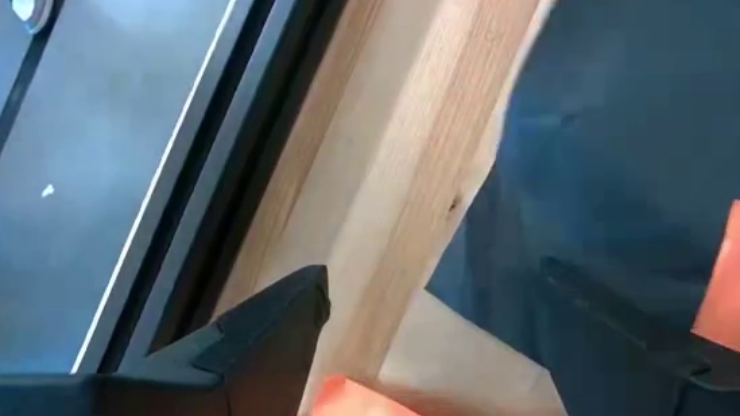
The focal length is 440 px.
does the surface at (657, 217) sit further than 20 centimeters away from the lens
no
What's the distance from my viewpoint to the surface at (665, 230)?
about 0.089 meters
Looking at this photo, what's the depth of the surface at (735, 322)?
about 0.083 meters
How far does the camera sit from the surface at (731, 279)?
about 0.084 meters
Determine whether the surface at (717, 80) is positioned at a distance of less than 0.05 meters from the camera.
no
